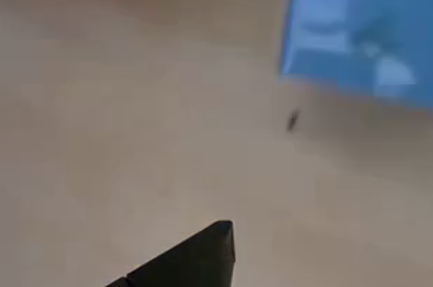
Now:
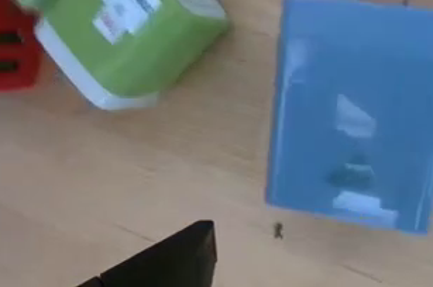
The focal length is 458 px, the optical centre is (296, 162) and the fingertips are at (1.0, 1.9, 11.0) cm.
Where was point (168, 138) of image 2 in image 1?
[182, 11]
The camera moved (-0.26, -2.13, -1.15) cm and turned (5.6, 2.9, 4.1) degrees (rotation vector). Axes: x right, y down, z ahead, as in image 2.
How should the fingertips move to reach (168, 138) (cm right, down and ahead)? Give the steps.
Same point in image 1: (182, 11)
Lens distortion: small
Without the rotation = (182, 11) rotated by (-5.6, -2.9, -4.1) degrees = (152, 67)
Disparity in y = 67 − 138 = -71 px
Pixels from centre = 67 − 162 = -95 px
Depth = (focal length × move down − pixels from centre × move ahead) / disparity = (458 × (-2.13) − (-95) × (-1.15)) / (-71) = (-975.54 − 109.25) / (-71) = -1084.79 / (-71) = 15.3 cm
Right of the camera = (x − centre x) × depth / focal length = (168 − 296) × 15.3 / 458 = -4.3 cm
Down from the camera = (y − centre y) × depth / focal length = (138 − 162) × 15.3 / 458 = -0.8 cm
Offset = (right, down, depth) − fingertips = (-4.3, -0.8, 15.3) − (1.0, 1.9, 11.0) = (-5.3, -2.7, 4.3) cm
Is that point where the fingertips would close? no
